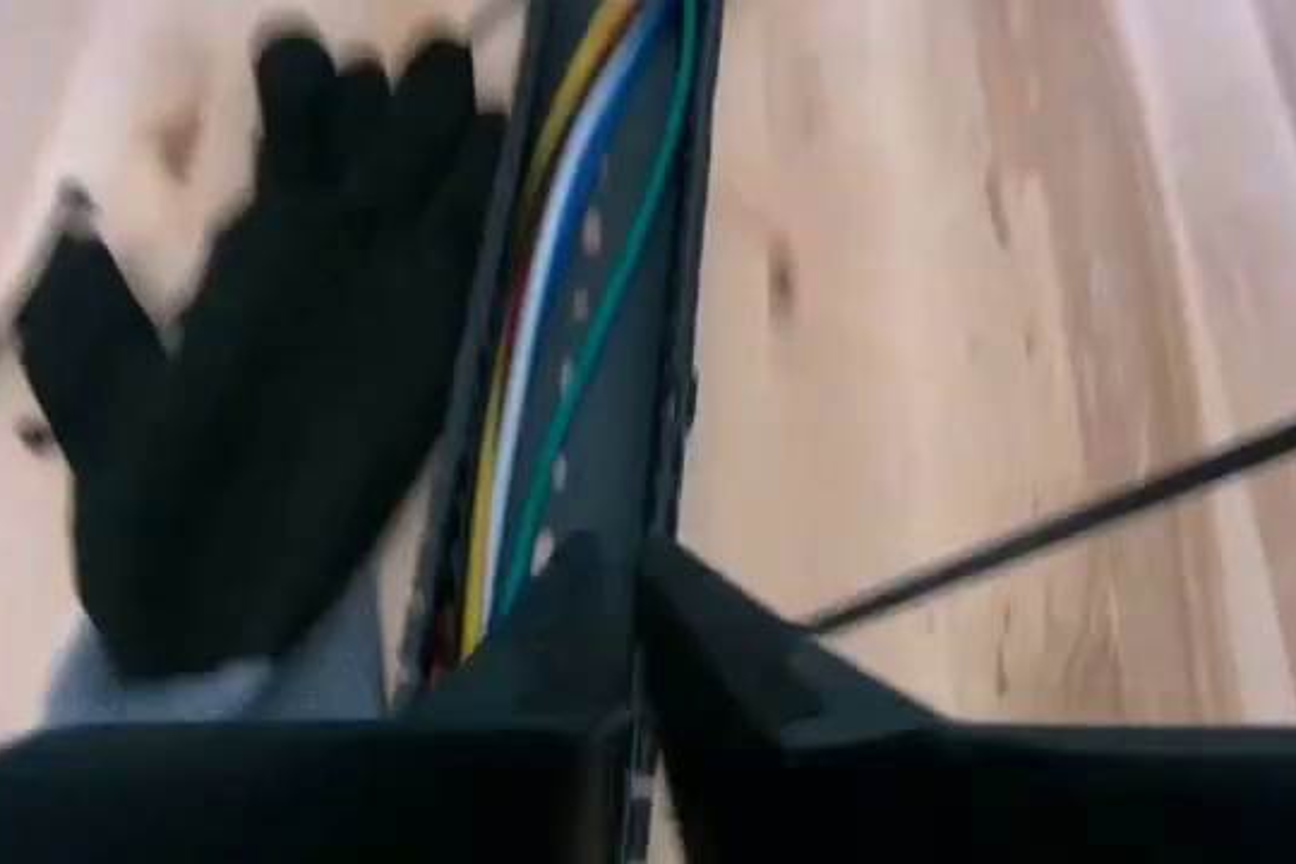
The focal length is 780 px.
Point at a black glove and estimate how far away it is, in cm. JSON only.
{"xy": [243, 445], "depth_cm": 19.3}
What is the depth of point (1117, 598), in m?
0.20
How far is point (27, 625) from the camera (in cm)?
19.2
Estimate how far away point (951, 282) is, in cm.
23.0
